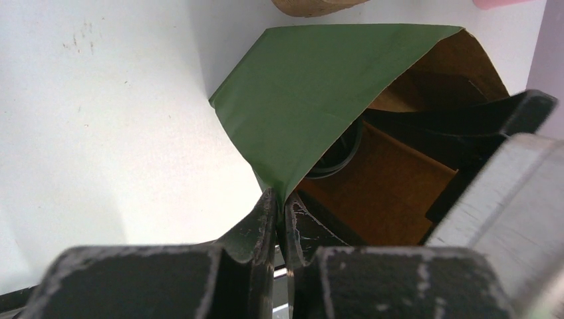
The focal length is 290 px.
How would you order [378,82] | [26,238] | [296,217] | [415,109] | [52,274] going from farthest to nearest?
[26,238]
[415,109]
[378,82]
[296,217]
[52,274]

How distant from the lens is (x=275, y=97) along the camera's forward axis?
19.9 centimetres

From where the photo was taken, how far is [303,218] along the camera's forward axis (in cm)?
9.9

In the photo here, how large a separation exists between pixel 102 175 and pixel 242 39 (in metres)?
0.224

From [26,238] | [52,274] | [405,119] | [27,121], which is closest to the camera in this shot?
[52,274]

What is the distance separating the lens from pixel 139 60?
302mm

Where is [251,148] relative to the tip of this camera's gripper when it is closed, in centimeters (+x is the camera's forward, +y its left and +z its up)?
(3.0, 1.8, 2.5)

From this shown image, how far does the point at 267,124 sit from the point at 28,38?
0.826 ft

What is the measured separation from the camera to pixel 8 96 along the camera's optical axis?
0.265 metres

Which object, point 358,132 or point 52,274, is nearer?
point 52,274

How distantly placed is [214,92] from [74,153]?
0.163 metres

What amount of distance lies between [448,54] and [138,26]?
0.289m

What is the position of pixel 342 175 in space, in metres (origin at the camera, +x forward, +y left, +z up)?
(0.402, -0.082, -0.020)

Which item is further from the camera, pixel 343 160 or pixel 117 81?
pixel 117 81

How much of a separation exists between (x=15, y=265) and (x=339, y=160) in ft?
1.178

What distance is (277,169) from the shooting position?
0.479 ft

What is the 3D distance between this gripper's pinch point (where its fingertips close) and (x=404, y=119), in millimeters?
89

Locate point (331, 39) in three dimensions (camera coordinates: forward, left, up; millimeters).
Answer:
(185, -31, 79)

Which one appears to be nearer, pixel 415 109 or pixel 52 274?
pixel 52 274

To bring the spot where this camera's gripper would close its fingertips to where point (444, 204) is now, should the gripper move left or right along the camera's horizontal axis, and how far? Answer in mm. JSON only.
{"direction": "right", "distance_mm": 90}

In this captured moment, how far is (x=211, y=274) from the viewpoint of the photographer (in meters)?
0.033

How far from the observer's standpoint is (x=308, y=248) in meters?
0.073

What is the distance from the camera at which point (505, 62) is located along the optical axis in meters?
0.572

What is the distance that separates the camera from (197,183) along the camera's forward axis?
14.44 inches

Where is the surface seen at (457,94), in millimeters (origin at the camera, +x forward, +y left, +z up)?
(180, -110, 42)

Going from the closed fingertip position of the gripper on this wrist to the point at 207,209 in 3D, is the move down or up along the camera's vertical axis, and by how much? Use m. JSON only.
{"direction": "down", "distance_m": 0.047}

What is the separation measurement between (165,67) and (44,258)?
25.2 centimetres
